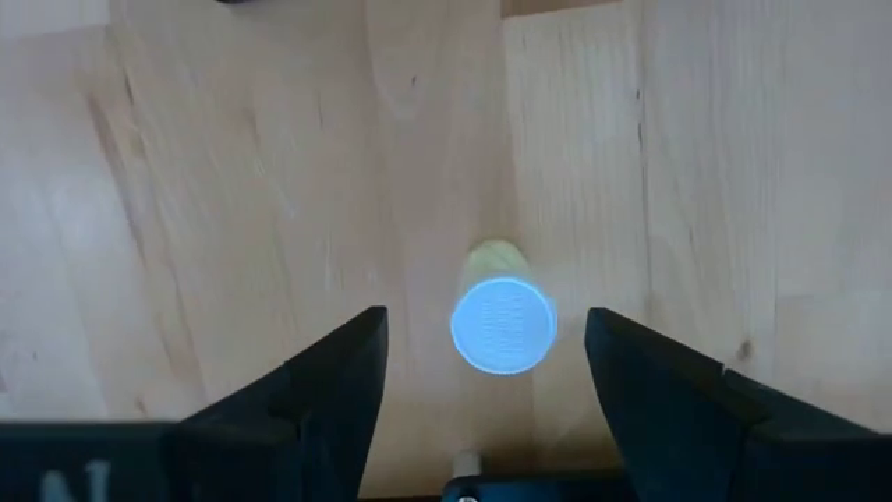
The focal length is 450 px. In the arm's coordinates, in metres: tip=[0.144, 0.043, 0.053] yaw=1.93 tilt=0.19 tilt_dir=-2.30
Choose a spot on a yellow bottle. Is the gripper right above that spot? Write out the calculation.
Yellow bottle: at (503, 321)
Spot straight below the gripper: (488, 315)
Gap right in the picture ≈ 0.003 m
Gap up in the picture ≈ -0.002 m
Picture right, in the arm's axes = (cos(yaw), sin(yaw)) = (cos(1.93), sin(1.93)) = (-0.352, 0.936)
Picture up, in the arm's axes = (-sin(yaw), cos(yaw)) = (-0.936, -0.352)
Move = gap right · picture right + gap up · picture up = 0.003 · (-0.352, 0.936) + (-0.002) · (-0.936, -0.352) = (0.001, 0.004) m
Target = tip + move = (0.144, 0.043) + (0.001, 0.004) = (0.145, 0.047) m
Length of the move = √(0.001² + 0.004²) = 0.004 m
Lined up (within 0.02 m)? 0.004 < 0.02, so yes
